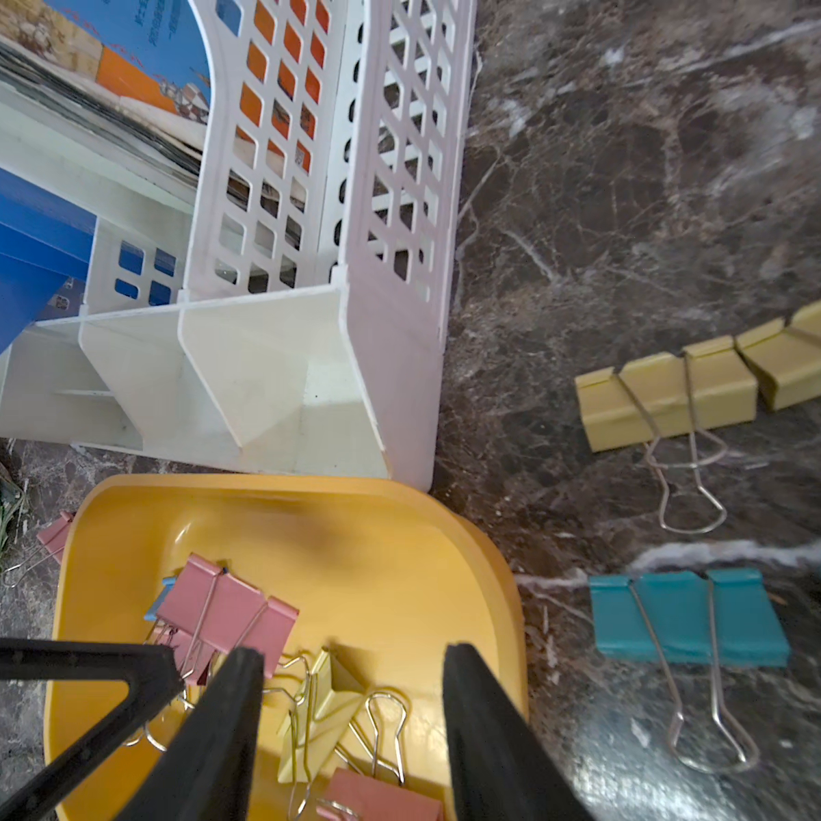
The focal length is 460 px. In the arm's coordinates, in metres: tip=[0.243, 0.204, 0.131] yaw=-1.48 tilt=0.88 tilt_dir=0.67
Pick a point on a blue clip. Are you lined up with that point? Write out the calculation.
Blue clip: pixel (754, 645)
Where the gripper would land, going straight down: (505, 603)
Gap right in the image ≈ 0.077 m
Gap up in the image ≈ -0.003 m
Image right, in the arm's axes = (cos(yaw), sin(yaw)) = (cos(-1.48), sin(-1.48)) = (0.091, -0.996)
Image up, in the arm's axes = (-sin(yaw), cos(yaw)) = (0.996, 0.091)
Move = gap right × image right + gap up × image up = 0.077 × (0.091, -0.996) + (-0.003) × (0.996, 0.091) = (0.004, -0.077) m
New position = tip + move = (0.243, 0.204) + (0.004, -0.077) = (0.247, 0.127) m
Length of the move = √(0.004² + (-0.077)²) = 0.077 m
Lined up (within 0.02 m)? 0.077 ≥ 0.02, so no
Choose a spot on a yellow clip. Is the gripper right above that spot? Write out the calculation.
Yellow clip: pixel (617, 425)
Where the gripper would land, going straight down: (505, 603)
Gap right in the image ≈ 0.049 m
Gap up in the image ≈ 0.063 m
Image right, in the arm's axes = (cos(yaw), sin(yaw)) = (cos(-1.48), sin(-1.48)) = (0.091, -0.996)
Image up, in the arm's axes = (-sin(yaw), cos(yaw)) = (0.996, 0.091)
Move = gap right × image right + gap up × image up = 0.049 × (0.091, -0.996) + 0.063 × (0.996, 0.091) = (0.067, -0.043) m
New position = tip + move = (0.243, 0.204) + (0.067, -0.043) = (0.310, 0.161) m
Length of the move = √(0.067² + (-0.043)²) = 0.080 m
Lined up (within 0.02 m)? 0.080 ≥ 0.02, so no
